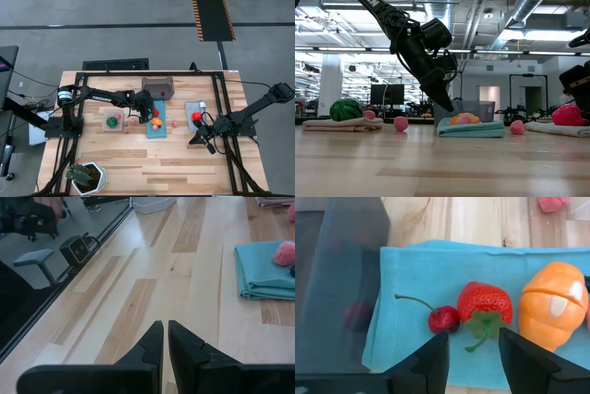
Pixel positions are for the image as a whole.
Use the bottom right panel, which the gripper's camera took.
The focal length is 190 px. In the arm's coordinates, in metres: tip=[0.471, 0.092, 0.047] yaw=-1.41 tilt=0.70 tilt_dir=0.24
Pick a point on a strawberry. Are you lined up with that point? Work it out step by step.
Strawberry: at (484, 303)
Going straight down, the gripper lands at: (472, 344)
Gap right in the image ≈ 0.008 m
Gap up in the image ≈ 0.022 m
Image right, in the arm's axes = (cos(yaw), sin(yaw)) = (cos(-1.41), sin(-1.41)) = (0.160, -0.987)
Image up, in the arm's axes = (-sin(yaw), cos(yaw)) = (0.987, 0.160)
Move = gap right · image right + gap up · image up = 0.008 · (0.160, -0.987) + 0.022 · (0.987, 0.160) = (0.023, -0.004) m
Target = tip + move = (0.471, 0.092) + (0.023, -0.004) = (0.494, 0.088) m
Distance to move = √(0.023² + (-0.004)²) = 0.023 m
Lined up (within 0.02 m)? 0.023 ≥ 0.02, so no
